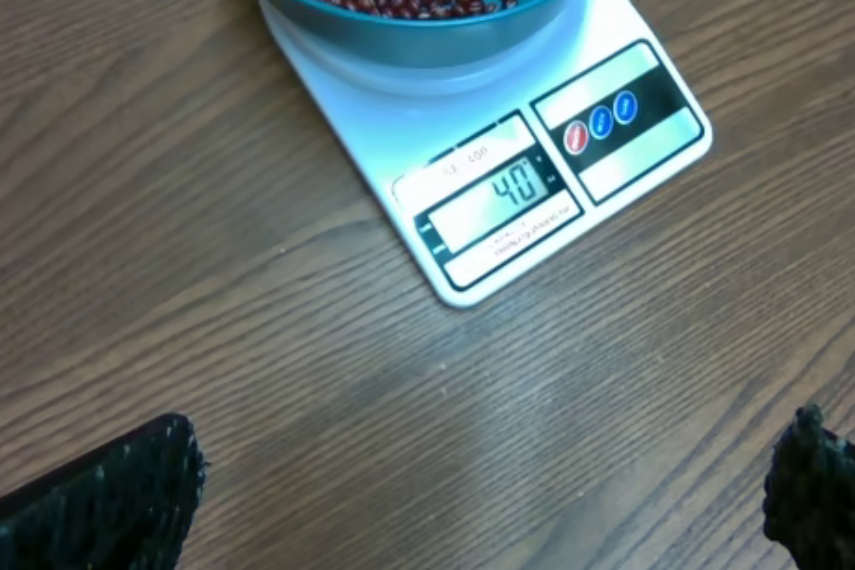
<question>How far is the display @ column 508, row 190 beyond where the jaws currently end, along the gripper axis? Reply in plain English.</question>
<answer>Only counting the approach direction, the display @ column 508, row 190 is forward of the fingertip plane by 17.7 centimeters.</answer>
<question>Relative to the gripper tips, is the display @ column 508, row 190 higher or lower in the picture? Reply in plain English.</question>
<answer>The display @ column 508, row 190 is higher in the picture.</answer>
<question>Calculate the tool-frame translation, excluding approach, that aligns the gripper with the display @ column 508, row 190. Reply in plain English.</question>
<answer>The alignment correction needed for the display @ column 508, row 190 in the gripper frame is 0.5 centimeters to the right and 2.6 centimeters down.</answer>
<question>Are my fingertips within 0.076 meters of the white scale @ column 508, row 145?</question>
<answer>No.</answer>
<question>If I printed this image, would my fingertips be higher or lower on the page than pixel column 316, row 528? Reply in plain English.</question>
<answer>The fingertips are higher in the image.</answer>
